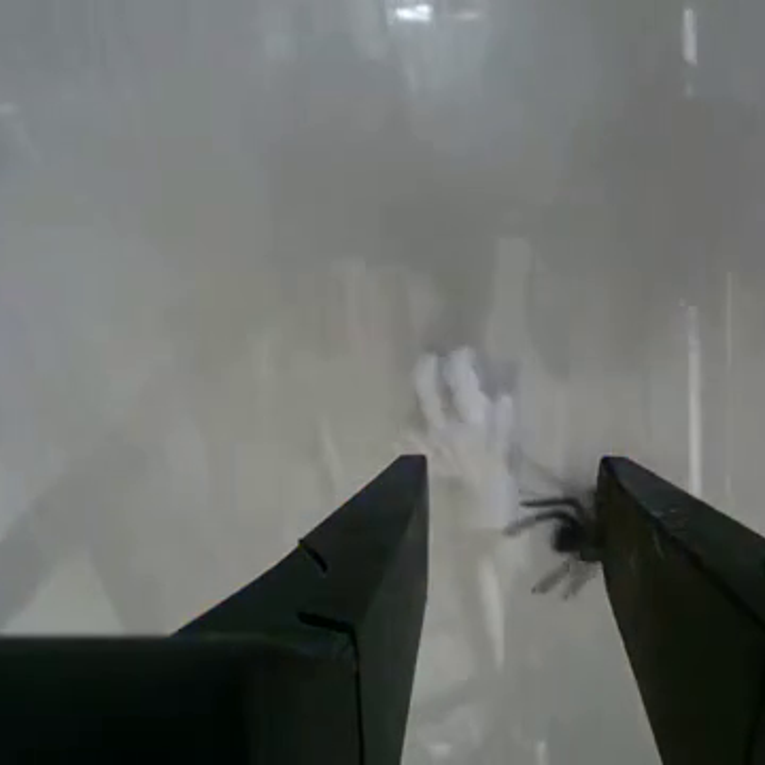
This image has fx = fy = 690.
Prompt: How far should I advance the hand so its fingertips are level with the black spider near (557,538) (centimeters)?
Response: Around 3.0 centimeters forward.

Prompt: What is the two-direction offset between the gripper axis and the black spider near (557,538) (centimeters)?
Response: It's 0.9 centimeters right and 2.8 centimeters down.

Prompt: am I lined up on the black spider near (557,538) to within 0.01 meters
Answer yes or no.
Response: no

